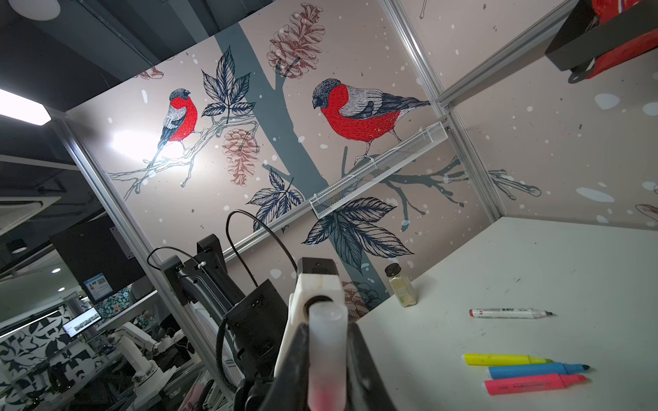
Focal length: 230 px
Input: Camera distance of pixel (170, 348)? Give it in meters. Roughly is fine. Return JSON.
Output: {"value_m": 1.09}
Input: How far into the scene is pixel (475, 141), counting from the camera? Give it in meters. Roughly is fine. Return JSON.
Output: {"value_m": 0.75}
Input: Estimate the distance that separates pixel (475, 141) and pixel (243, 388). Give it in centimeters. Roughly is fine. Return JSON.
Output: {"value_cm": 86}
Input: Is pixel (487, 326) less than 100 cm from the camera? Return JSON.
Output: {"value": true}
